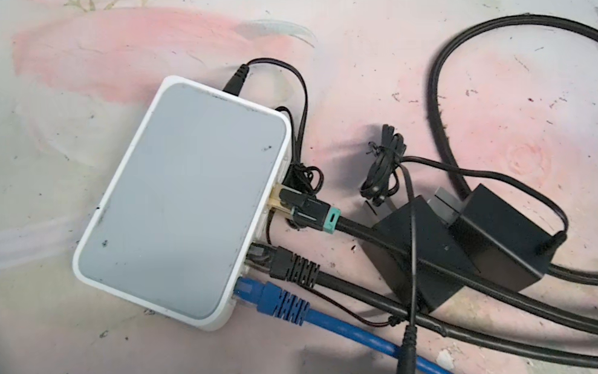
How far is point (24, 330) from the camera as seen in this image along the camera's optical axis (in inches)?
7.33

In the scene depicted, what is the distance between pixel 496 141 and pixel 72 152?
0.842ft

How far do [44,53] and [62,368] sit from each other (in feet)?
0.577

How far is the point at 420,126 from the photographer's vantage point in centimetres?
26.8

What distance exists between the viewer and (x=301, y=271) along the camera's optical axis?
18.7cm

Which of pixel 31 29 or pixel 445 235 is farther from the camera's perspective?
pixel 31 29

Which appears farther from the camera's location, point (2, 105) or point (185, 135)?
point (2, 105)

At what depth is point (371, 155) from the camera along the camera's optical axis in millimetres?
252

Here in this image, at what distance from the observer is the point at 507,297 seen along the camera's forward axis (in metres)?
0.185

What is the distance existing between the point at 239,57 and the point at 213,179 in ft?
0.366

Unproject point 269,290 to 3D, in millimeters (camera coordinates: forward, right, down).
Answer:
(181, -13, 45)

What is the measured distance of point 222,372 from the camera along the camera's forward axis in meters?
0.184

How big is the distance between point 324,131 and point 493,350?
0.152m

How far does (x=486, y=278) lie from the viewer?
0.204m

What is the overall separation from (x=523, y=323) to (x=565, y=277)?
0.129 feet

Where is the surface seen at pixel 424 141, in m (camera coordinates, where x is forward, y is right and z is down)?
(0.262, 0.081, -0.025)

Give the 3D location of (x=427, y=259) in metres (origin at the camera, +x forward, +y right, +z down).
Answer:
(0.189, 0.062, 0.033)

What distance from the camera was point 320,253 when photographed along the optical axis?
21.7 centimetres

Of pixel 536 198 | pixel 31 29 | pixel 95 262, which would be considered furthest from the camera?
pixel 31 29

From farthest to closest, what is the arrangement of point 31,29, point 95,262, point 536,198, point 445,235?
point 31,29 → point 536,198 → point 445,235 → point 95,262

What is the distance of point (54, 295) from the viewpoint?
0.195 meters

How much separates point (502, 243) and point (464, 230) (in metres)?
0.018

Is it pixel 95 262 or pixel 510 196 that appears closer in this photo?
pixel 95 262
